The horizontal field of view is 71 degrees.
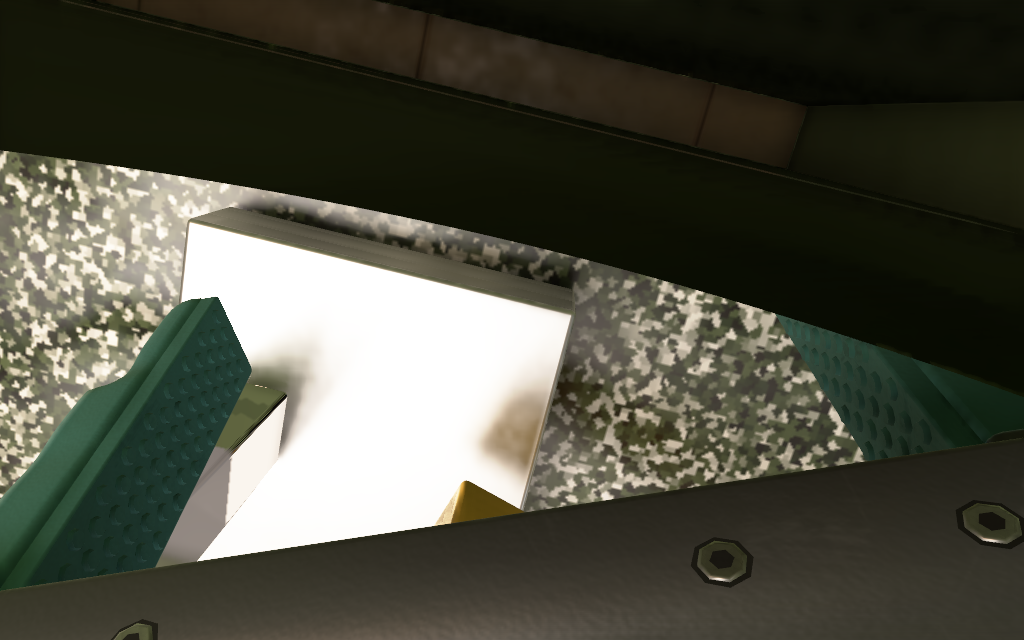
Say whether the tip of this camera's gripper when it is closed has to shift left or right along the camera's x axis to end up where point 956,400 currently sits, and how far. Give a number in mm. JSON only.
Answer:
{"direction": "right", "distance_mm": 57}

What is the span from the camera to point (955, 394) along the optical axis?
8.6 cm

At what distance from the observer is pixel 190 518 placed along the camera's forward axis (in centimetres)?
19.9

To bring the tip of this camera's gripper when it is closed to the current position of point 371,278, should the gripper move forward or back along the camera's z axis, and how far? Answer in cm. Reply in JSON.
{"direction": "forward", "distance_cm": 10.1}

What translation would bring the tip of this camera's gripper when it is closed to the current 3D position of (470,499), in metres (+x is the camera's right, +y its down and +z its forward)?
(-0.007, 0.060, 0.065)

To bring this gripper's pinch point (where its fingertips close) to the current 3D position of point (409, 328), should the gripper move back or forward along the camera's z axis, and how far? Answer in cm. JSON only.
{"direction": "forward", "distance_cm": 10.5}

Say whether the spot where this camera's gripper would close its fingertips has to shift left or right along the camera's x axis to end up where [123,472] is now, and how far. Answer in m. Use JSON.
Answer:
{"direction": "left", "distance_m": 0.055}

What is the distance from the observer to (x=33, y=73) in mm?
31

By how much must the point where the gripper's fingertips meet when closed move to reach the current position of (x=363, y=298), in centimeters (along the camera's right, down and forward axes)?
(-4.7, -0.1, 10.3)

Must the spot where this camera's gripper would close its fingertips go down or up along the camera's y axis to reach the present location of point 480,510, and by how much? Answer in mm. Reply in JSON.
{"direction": "down", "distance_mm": 63}

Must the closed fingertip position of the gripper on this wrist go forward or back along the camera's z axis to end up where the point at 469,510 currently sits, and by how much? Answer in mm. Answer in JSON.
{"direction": "forward", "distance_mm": 59}

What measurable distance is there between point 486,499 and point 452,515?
0.02m

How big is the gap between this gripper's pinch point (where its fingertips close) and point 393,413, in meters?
0.13

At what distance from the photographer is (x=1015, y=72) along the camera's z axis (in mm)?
497

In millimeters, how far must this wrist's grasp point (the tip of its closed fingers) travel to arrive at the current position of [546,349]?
107

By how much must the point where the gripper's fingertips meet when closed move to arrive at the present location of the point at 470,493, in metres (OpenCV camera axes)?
(-0.007, 0.059, 0.068)

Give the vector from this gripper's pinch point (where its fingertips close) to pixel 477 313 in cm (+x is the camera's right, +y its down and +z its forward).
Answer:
(-0.7, 0.4, 10.2)

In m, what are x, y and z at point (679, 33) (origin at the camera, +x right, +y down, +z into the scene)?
(0.161, -0.275, 0.695)
